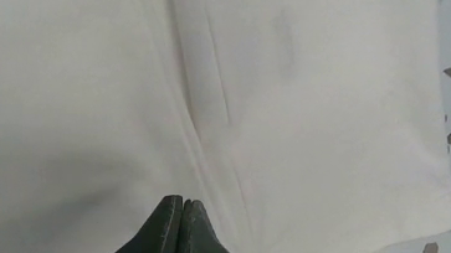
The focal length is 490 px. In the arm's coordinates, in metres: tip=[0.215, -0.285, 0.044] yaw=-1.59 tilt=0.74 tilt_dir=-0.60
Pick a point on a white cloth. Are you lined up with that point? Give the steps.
White cloth: pixel (72, 25)
Spot straight below the gripper: (145, 175)
Gap right in the image: about -0.023 m
Gap up in the image: about 0.054 m
Image right, in the arm's axes = (cos(yaw), sin(yaw)) = (cos(-1.59), sin(-1.59)) = (-0.019, -1.000)
Image up, in the arm's axes = (-sin(yaw), cos(yaw)) = (1.000, -0.019)
Move = gap right * image right + gap up * image up = -0.023 * (-0.019, -1.000) + 0.054 * (1.000, -0.019) = (0.054, 0.022) m
Goal = tip + move = (0.215, -0.285) + (0.054, 0.022) = (0.269, -0.263) m
Length of the move = sqrt(0.054^2 + 0.022^2) = 0.058 m
Lined up (within 0.02 m)? 0.058 >= 0.02, so no
